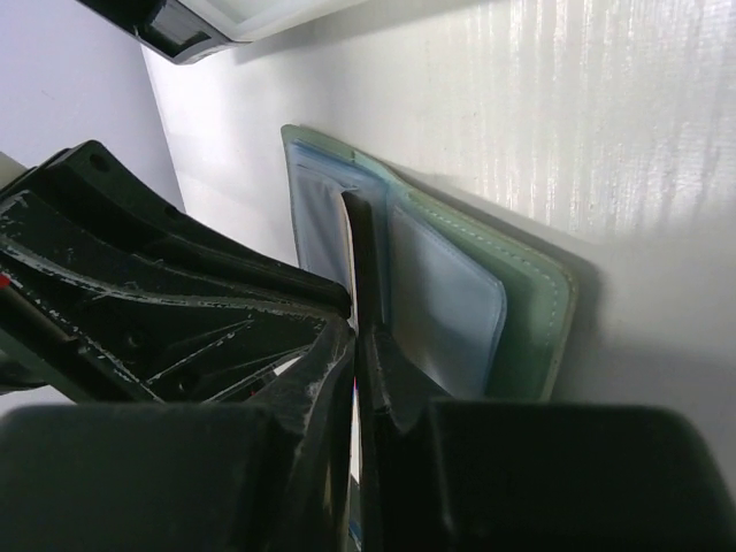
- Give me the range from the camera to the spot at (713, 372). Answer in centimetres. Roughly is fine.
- 8 centimetres.
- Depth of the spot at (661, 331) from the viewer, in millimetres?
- 85 millimetres.
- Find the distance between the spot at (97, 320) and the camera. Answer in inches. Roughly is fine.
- 6 inches.
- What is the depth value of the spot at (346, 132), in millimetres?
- 170 millimetres.
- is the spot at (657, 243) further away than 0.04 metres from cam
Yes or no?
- Yes.
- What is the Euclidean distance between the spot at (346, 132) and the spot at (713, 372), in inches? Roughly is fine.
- 5 inches.
